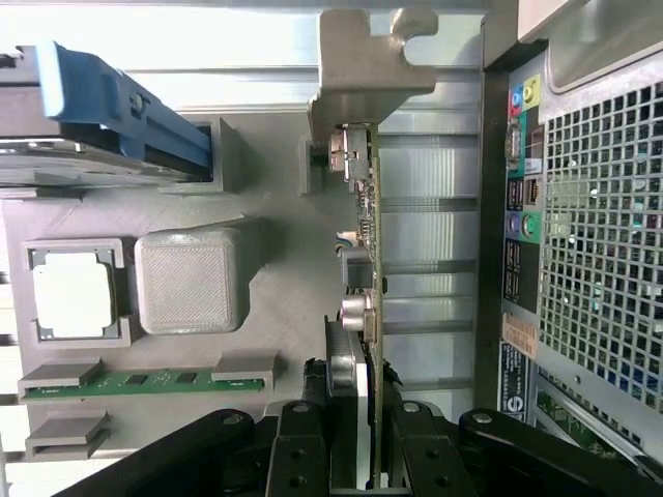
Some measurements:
What's the distance to the spot at (406,446) from the camera position? (in centimetres)

8.6 centimetres.

More than 12 centimetres between the camera and the spot at (70,28)?

Yes.

Roughly how far is the spot at (258,311) from the spot at (70,28) in the actual scene? (in centimetres)

20.2 centimetres.

From the camera's point of view, is the spot at (117,334) more than 60 centimetres away?

No.

